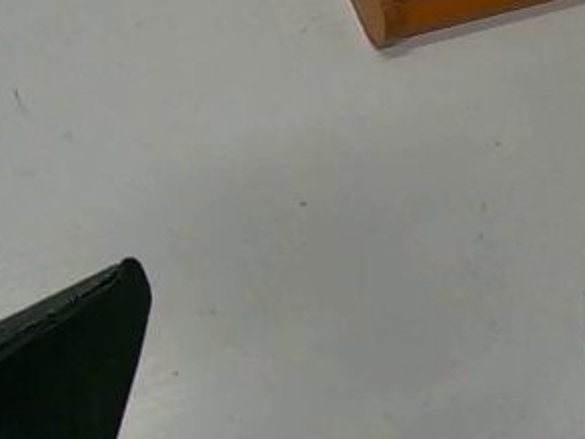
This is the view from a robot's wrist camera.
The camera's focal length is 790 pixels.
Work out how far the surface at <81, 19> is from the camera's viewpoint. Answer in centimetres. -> It's about 46.0 centimetres away.
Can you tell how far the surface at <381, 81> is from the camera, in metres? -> That's 0.465 metres.
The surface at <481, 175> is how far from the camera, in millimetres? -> 451 millimetres from the camera.
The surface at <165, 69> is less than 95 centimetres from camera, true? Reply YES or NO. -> YES
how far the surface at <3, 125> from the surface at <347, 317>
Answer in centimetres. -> That's roughly 20.9 centimetres.
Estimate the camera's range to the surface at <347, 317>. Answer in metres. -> It's 0.418 metres away.
